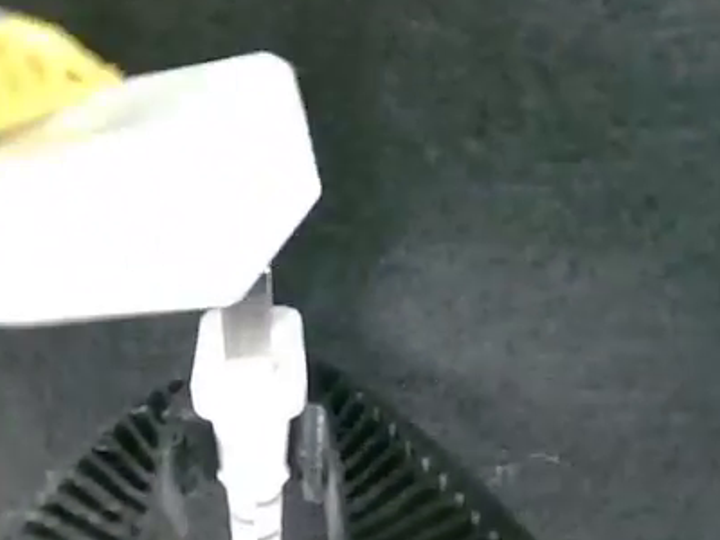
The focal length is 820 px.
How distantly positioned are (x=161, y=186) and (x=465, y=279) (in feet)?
0.180

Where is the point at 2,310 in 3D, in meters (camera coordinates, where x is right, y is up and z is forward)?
(-0.040, -0.005, 0.091)

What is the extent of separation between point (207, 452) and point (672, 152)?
7.6cm

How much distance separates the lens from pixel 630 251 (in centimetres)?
11.9

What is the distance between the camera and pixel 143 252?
0.285 ft

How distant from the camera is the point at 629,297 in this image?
0.402 feet

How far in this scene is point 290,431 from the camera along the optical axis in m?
0.121

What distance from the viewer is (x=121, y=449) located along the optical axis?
108 millimetres

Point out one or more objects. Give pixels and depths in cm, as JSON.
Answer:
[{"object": "white socket block", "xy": [98, 193], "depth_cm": 8.4}, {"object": "white two-prong plug", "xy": [247, 353], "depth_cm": 11.0}]

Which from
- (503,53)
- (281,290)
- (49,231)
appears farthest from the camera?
(281,290)

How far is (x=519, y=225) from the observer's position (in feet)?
0.390

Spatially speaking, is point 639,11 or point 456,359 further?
point 456,359

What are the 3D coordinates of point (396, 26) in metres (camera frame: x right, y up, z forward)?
(0.005, 0.031, 0.107)

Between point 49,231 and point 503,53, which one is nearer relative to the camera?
point 49,231

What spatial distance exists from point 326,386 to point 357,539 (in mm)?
33

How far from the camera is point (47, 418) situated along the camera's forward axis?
145 mm

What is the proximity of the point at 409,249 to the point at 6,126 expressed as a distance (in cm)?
5.8

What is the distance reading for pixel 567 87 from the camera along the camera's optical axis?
109 mm
